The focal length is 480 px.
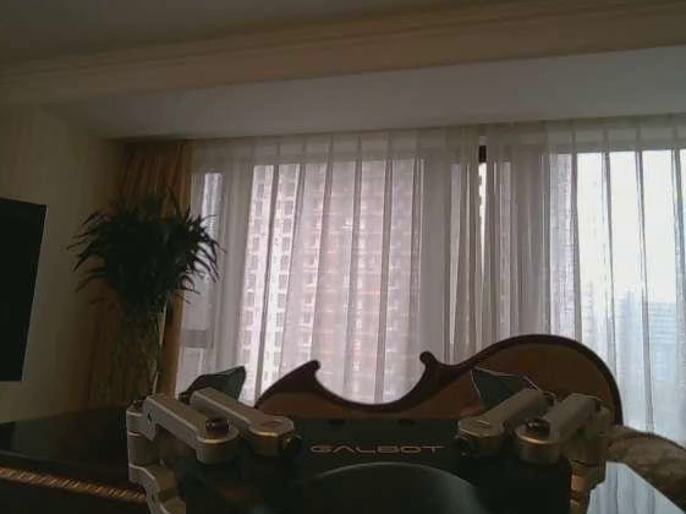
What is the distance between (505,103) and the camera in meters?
2.46

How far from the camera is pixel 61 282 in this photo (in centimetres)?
288.7

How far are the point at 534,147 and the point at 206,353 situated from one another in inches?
95.03

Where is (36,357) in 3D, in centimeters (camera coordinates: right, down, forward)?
(-178.4, 58.7, 272.6)

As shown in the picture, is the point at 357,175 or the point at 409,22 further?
the point at 357,175

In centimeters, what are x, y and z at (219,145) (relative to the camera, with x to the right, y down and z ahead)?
(-85.8, -77.9, 333.1)

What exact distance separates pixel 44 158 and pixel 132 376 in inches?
54.69

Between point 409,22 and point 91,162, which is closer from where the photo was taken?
point 409,22

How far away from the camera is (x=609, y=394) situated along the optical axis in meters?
1.94

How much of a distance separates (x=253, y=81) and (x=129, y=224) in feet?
3.09

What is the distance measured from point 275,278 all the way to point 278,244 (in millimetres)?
223

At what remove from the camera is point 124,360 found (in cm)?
246.9

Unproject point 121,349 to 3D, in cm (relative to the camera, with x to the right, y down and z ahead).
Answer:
(-114.8, 48.0, 245.1)

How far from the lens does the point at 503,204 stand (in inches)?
111.23

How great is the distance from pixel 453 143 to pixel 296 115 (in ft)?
3.17

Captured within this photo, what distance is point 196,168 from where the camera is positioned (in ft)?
10.99

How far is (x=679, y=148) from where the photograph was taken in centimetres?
264.1

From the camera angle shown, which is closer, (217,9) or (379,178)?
(217,9)

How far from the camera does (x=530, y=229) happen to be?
2764 mm

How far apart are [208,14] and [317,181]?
47.21 inches

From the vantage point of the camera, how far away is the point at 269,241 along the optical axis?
3.11 metres
